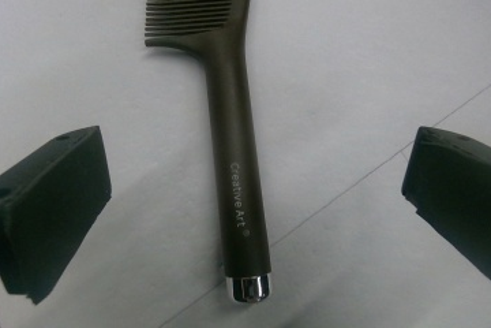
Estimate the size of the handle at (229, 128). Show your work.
Real span ≈ 9.8 cm
Opposite edges: (220, 48), (248, 276)
Span in the image = √((248 - 220)² + (276 - 48)²) = 230 px
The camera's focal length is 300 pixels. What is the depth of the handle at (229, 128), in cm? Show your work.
Distance from the camera = focal length · real span / span in the image = 300 · 9.8 / 230 = 12.8 cm
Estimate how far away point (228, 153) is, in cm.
12.5
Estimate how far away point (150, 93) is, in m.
0.137
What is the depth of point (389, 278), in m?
0.139
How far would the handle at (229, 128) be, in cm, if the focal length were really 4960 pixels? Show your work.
Distance from the camera = focal length · real span / span in the image = 4960 · 9.8 / 230 = 211.3 cm
